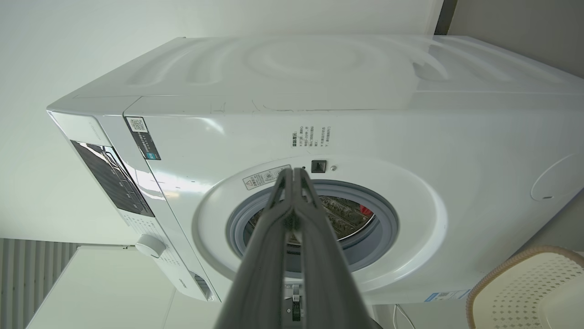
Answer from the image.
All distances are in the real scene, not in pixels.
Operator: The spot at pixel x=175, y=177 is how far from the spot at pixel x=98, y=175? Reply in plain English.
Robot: Taking depth into account, the spot at pixel x=98, y=175 and the spot at pixel x=175, y=177 are 12.7cm apart.
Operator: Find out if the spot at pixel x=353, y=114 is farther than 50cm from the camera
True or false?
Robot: false
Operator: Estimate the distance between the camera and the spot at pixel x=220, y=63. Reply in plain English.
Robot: From the lens, the spot at pixel x=220, y=63 is about 42.4cm away.
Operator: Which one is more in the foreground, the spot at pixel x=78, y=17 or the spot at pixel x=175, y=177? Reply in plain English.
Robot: Comparing the spot at pixel x=78, y=17 and the spot at pixel x=175, y=177, the smaller distance from the camera belongs to the spot at pixel x=175, y=177.
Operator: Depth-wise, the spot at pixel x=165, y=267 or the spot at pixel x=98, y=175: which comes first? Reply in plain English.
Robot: Between the spot at pixel x=98, y=175 and the spot at pixel x=165, y=267, the nearer to the camera turns out to be the spot at pixel x=98, y=175.
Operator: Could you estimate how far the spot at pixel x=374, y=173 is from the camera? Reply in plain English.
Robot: Measured from the camera, the spot at pixel x=374, y=173 is 34.6cm away.
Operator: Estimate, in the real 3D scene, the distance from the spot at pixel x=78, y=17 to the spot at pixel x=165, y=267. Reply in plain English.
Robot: The Euclidean distance from the spot at pixel x=78, y=17 to the spot at pixel x=165, y=267 measures 83.5cm.
